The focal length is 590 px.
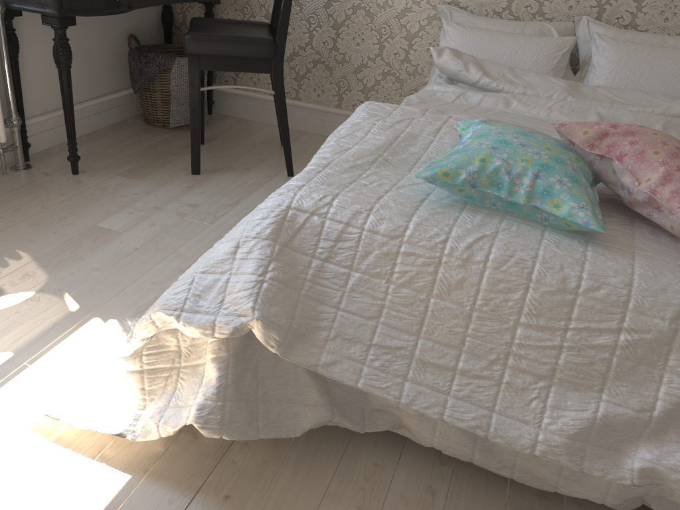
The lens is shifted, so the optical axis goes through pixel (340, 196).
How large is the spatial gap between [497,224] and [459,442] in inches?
16.8

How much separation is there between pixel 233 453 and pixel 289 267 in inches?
16.3

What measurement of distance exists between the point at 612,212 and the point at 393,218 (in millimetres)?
499

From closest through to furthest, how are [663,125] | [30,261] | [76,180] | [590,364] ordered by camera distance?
[590,364]
[30,261]
[663,125]
[76,180]

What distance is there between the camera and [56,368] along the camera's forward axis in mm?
1390

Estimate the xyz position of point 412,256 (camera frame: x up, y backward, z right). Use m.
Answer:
(-0.12, -1.12, 0.14)

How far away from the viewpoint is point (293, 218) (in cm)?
119

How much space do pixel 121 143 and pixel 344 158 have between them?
171 cm

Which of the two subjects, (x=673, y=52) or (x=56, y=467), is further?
(x=673, y=52)

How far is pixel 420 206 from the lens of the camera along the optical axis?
47.2 inches

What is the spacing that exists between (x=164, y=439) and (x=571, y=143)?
107 cm

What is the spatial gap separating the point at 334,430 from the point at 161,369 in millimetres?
399

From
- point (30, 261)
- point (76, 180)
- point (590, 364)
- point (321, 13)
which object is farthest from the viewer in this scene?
point (321, 13)

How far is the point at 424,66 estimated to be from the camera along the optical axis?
2.79m

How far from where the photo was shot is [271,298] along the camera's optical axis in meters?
1.10

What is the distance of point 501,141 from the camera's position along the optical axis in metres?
1.22

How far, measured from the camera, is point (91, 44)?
2.73 metres

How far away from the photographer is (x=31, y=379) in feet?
4.43

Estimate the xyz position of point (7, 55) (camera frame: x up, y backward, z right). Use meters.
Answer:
(0.53, -2.20, -1.25)

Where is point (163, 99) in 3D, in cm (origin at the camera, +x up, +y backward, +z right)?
(48, -292, -88)

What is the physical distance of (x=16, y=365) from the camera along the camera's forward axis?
1.39 metres

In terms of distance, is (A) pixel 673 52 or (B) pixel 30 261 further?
(A) pixel 673 52

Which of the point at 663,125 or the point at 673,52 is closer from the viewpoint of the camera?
the point at 663,125
